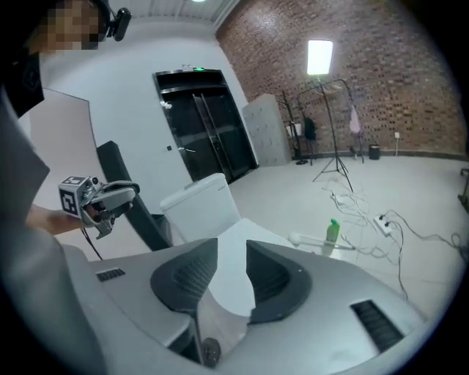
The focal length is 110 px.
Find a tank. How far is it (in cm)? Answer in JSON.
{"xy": [198, 203], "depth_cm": 52.7}
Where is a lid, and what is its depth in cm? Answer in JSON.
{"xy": [232, 282], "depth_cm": 32.9}
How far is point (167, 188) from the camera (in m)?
2.079
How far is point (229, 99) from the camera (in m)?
2.695
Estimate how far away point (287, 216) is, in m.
1.065
